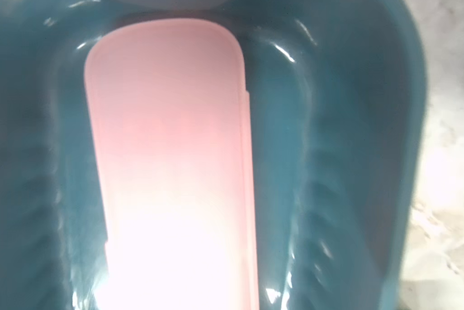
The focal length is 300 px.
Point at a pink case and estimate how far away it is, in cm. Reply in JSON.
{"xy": [163, 71], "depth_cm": 13.5}
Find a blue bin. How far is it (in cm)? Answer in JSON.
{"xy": [317, 18], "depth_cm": 11.7}
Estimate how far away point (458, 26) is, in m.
0.15
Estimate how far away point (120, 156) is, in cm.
14.4
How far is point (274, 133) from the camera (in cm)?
15.8
